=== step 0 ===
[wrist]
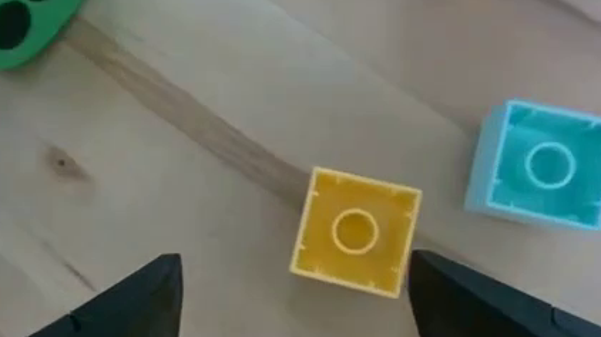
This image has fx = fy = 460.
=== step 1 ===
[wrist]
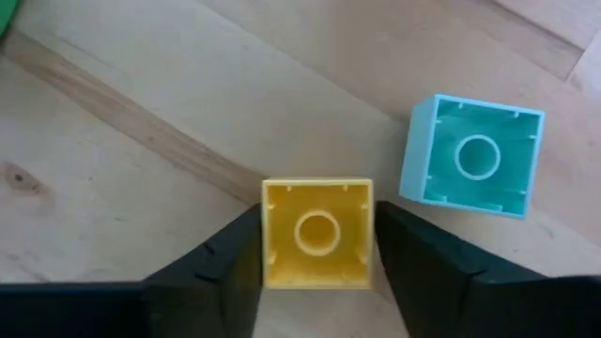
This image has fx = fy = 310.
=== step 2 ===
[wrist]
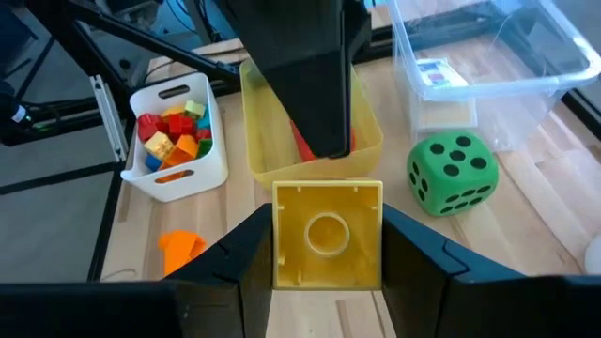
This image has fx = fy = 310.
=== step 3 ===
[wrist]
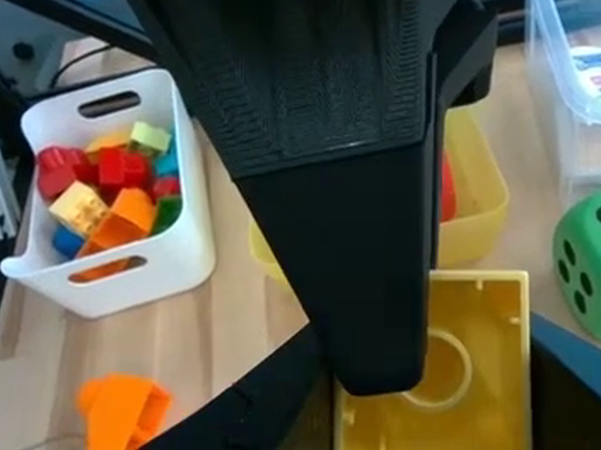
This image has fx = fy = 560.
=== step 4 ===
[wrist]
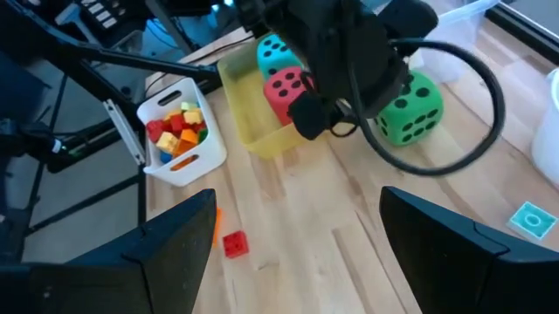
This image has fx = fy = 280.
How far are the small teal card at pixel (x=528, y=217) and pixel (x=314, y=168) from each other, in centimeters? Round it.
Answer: 28
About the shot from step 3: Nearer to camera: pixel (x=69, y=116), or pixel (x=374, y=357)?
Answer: pixel (x=374, y=357)
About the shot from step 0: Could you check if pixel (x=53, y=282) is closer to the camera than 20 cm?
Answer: yes
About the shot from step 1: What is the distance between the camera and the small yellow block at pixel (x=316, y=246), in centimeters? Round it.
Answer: 10
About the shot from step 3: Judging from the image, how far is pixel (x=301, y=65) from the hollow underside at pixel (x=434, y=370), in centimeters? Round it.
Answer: 5
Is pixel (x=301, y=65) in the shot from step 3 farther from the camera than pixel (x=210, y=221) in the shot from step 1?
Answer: no
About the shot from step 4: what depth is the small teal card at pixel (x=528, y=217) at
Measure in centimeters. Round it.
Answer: 32
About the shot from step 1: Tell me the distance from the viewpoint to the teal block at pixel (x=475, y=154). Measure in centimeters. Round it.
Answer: 9
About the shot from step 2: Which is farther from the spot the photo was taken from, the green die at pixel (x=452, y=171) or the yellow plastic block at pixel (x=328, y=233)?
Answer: green die
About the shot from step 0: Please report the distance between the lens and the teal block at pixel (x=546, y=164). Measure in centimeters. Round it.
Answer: 14
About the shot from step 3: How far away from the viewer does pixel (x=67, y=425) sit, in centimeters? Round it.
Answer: 43
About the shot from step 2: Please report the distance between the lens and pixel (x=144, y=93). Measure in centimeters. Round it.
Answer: 54
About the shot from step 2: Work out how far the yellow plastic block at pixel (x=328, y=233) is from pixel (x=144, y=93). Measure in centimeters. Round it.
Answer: 55
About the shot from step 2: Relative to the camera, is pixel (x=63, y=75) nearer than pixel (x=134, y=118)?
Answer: no
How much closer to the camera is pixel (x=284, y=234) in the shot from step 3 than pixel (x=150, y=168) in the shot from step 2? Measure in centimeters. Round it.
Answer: 41
